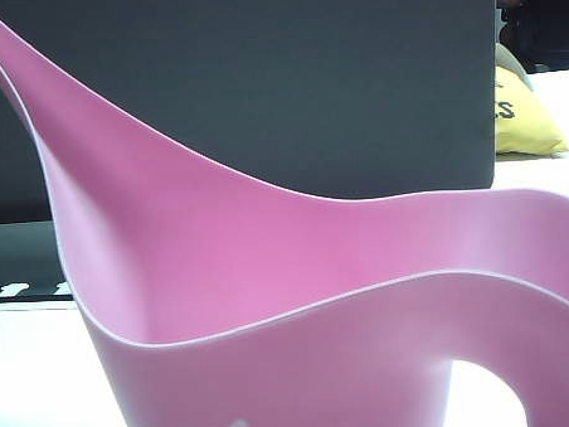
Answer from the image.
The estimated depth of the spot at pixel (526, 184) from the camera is 71 cm.
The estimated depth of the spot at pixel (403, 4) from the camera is 55 cm.
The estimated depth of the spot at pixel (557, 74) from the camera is 116 cm.
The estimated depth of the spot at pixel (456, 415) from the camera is 37 cm.
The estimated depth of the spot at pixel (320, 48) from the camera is 58 cm.
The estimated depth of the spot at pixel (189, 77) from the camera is 62 cm.
